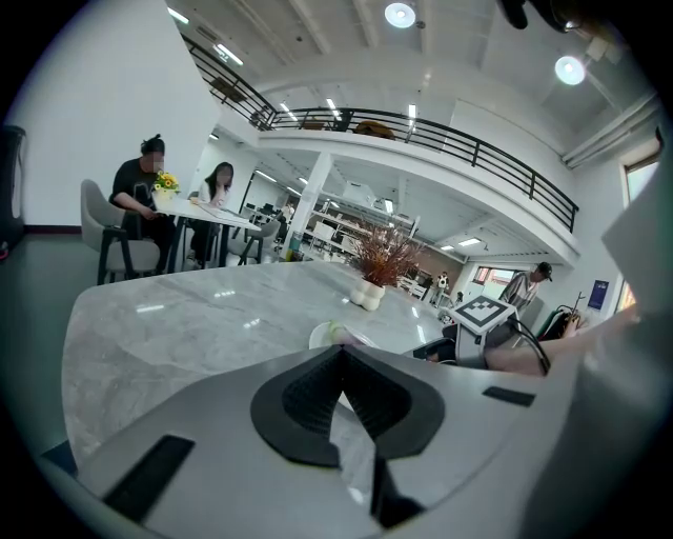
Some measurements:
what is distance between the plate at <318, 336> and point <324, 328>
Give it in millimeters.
30 millimeters
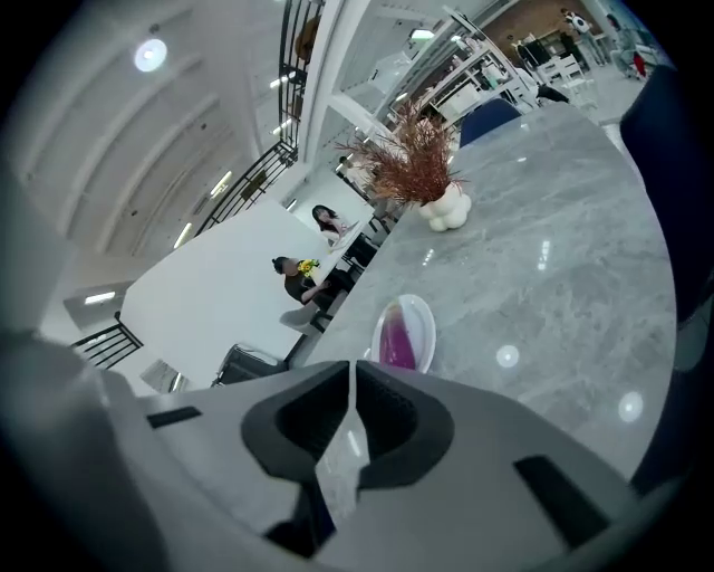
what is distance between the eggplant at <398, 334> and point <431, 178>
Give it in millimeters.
282 millimeters
